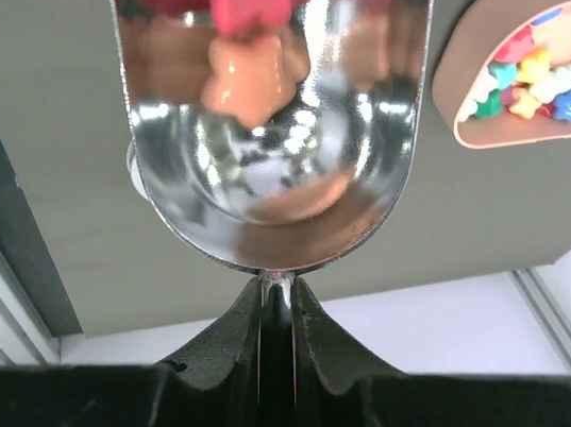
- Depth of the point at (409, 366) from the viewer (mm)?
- 571 millimeters
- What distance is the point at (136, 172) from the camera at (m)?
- 0.273 meters
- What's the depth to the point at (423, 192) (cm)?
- 39.8 centimeters
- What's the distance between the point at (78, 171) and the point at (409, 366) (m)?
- 0.494 meters
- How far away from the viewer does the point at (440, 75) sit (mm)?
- 267 millimeters
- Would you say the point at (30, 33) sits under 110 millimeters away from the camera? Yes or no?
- no
